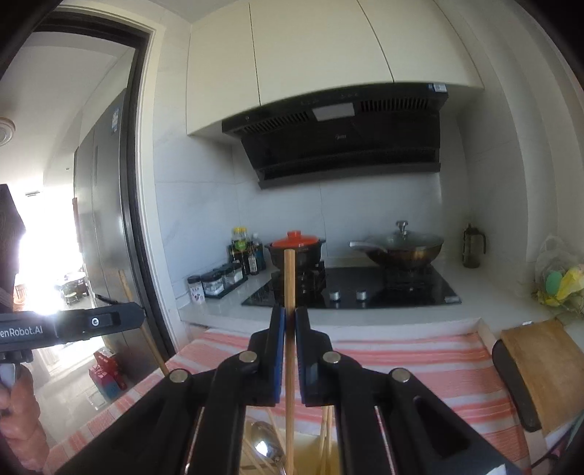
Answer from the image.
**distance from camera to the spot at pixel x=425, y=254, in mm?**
approximately 632 mm

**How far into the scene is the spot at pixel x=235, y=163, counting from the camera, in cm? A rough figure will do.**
approximately 120 cm

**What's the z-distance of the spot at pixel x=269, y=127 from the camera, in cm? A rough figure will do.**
approximately 82 cm

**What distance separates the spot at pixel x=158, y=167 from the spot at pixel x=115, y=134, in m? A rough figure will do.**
approximately 0.36 m

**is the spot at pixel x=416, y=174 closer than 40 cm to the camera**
nope

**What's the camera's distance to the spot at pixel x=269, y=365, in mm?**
approximately 75 mm

